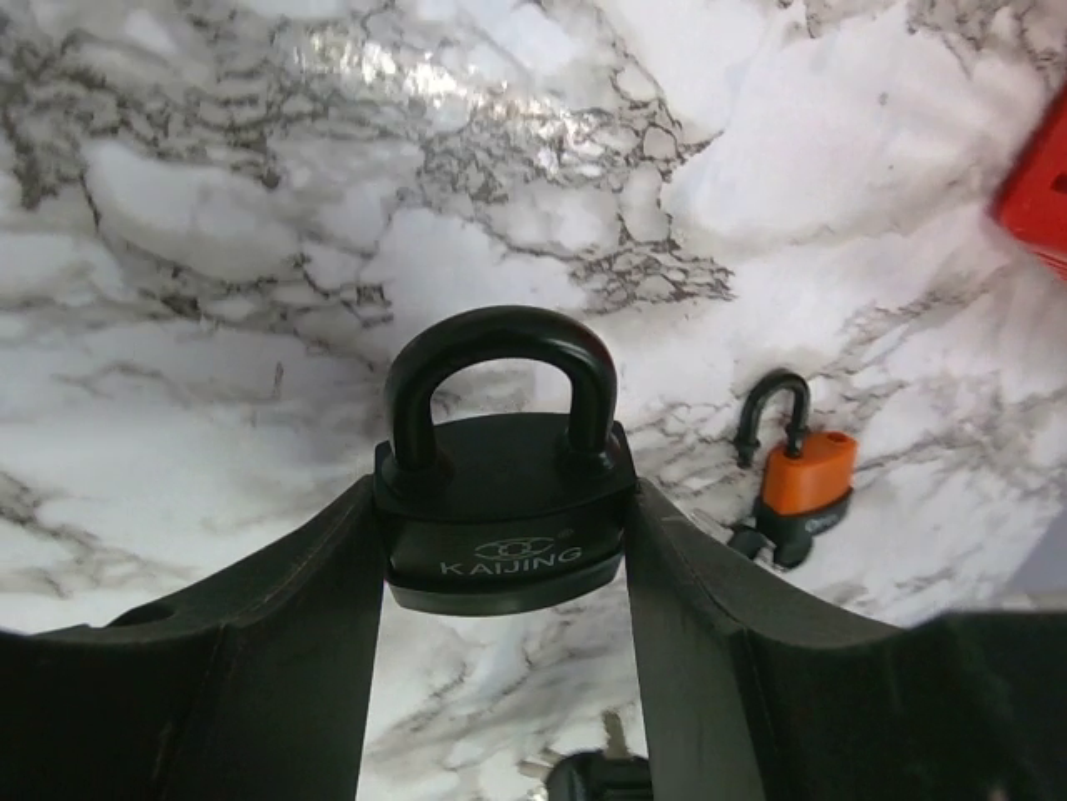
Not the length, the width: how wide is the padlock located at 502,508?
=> The padlock located at 502,508 is roughly 53 millimeters across.
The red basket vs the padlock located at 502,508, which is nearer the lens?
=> In this photo, of the red basket and the padlock located at 502,508, the one closer to the camera is the padlock.
